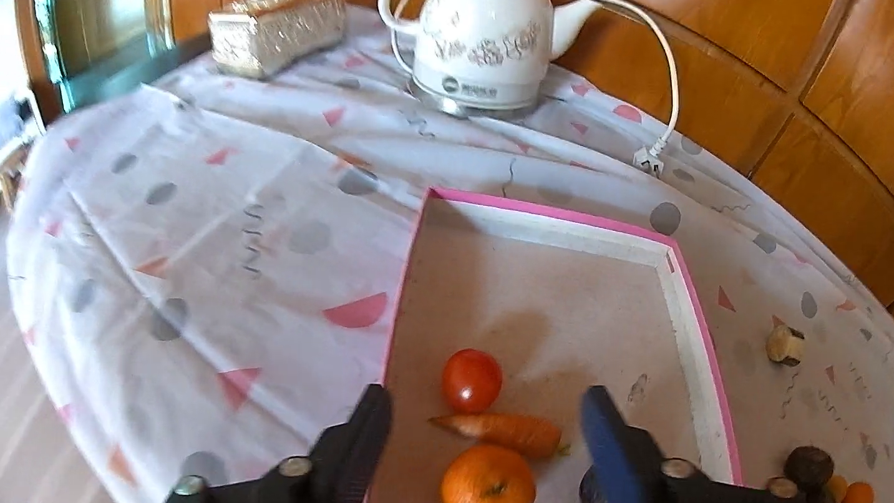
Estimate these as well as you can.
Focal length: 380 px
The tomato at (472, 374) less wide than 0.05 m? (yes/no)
Yes
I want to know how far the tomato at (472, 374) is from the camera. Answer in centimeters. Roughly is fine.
It's about 18 cm away.
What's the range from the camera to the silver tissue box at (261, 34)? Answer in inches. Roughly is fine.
Approximately 13 in.
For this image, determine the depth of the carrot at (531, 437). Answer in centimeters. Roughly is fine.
17 cm from the camera.
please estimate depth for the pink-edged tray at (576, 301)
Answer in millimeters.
246 mm or so.
